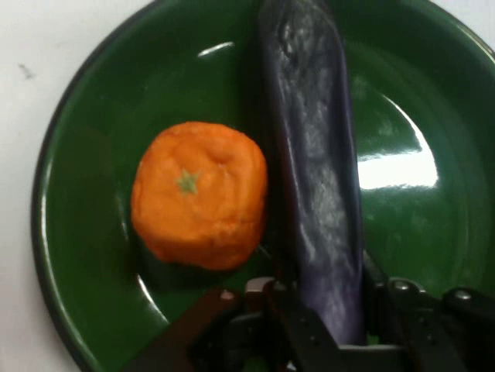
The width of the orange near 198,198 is 5.7 centimeters.
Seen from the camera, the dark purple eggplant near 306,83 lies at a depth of 19.2 centimeters.
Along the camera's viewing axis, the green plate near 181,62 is 24.2 centimeters out.
